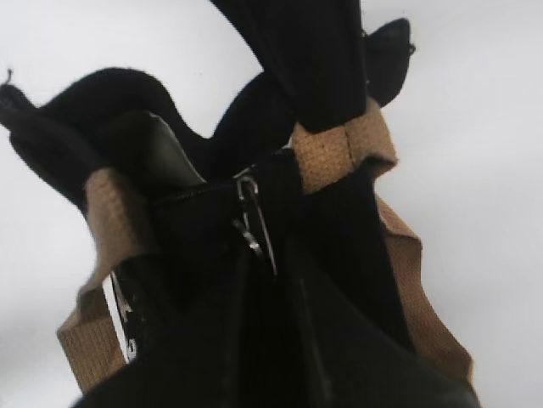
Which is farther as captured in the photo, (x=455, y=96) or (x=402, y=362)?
(x=455, y=96)

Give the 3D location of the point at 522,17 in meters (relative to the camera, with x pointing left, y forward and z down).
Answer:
(-0.194, 0.326, -0.133)

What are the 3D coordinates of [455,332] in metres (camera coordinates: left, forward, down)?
(-0.120, 0.277, 0.095)

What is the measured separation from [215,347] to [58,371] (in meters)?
0.248

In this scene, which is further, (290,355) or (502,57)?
(502,57)

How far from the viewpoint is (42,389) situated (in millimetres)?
261

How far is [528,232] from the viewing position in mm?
293

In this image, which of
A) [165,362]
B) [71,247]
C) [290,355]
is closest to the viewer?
[165,362]

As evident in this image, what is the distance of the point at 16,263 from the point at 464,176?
31.3 cm

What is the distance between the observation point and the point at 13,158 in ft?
0.963

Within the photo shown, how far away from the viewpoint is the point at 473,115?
0.309 m

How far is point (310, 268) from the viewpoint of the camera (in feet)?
0.327

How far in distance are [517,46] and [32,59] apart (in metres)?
0.364

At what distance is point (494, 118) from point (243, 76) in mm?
188

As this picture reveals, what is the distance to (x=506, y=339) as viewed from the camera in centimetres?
27.8

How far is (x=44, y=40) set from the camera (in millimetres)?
313

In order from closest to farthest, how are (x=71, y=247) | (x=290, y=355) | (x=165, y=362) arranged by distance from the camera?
(x=165, y=362) → (x=290, y=355) → (x=71, y=247)

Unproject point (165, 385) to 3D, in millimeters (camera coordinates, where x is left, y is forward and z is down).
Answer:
(15, 59, 28)

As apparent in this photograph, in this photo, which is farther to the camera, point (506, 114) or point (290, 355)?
point (506, 114)

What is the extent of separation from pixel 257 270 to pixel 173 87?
0.757 ft

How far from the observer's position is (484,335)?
0.912 feet

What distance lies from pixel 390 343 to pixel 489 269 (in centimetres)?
25.1

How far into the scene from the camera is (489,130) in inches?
12.08
